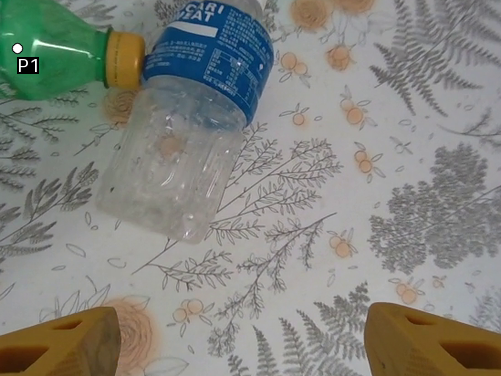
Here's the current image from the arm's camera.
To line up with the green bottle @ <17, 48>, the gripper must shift left.
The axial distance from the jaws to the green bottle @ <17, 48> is 11 centimeters.
